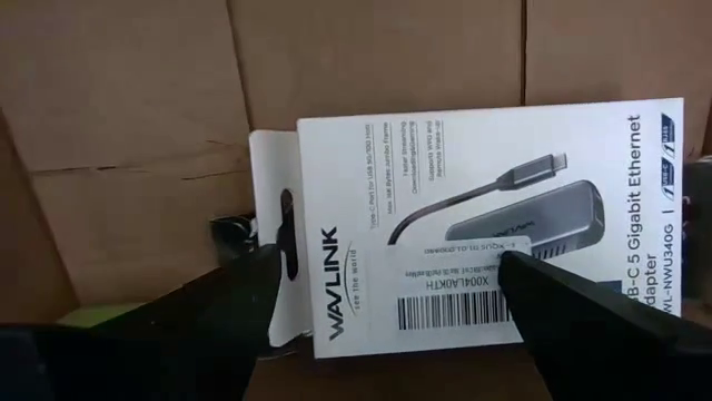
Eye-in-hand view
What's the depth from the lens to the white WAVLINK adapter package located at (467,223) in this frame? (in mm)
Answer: 109
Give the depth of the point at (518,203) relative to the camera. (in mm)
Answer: 108
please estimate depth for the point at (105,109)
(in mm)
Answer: 118
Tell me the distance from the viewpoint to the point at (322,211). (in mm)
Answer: 106
